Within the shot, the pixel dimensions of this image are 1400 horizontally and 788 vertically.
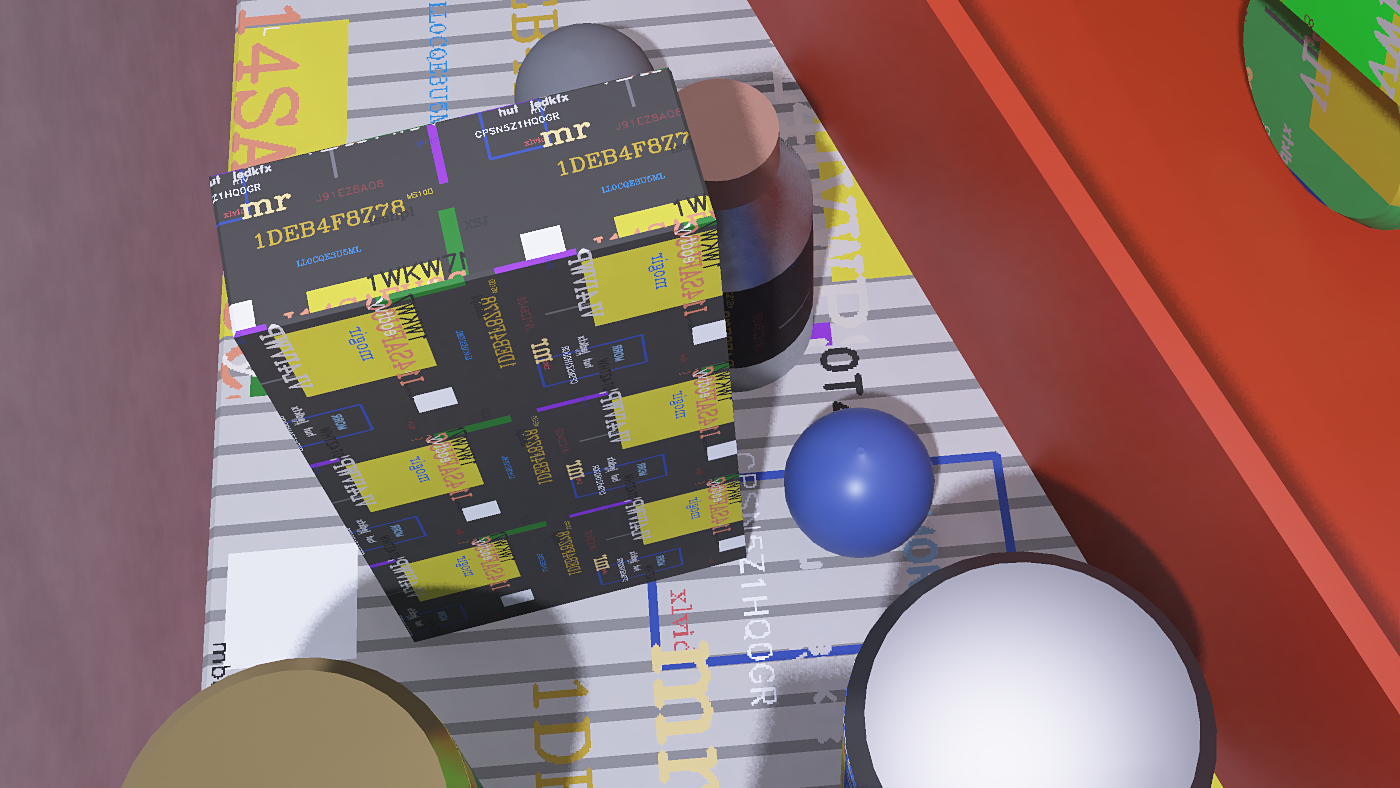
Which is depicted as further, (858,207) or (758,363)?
(858,207)

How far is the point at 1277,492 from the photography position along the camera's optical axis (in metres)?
0.38

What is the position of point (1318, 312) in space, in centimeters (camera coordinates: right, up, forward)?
(17.5, 2.3, 52.4)

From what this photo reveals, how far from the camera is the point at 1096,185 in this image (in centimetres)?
54.7

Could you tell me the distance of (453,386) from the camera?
379 mm

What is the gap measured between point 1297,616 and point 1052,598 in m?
0.05

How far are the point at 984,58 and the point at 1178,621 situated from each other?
0.14m

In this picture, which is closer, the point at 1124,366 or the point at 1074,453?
the point at 1124,366

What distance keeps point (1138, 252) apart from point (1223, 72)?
7.0cm

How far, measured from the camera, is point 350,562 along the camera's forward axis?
51.0 cm

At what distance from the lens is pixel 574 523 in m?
0.46

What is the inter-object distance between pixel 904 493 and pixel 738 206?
0.280 ft

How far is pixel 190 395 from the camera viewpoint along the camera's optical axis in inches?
49.33

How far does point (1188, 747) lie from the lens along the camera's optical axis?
14.30 inches

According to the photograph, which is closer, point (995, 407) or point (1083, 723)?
point (1083, 723)

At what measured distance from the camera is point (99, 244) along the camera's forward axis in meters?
1.10

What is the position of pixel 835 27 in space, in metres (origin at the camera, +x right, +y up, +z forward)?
(0.037, 0.101, 0.511)
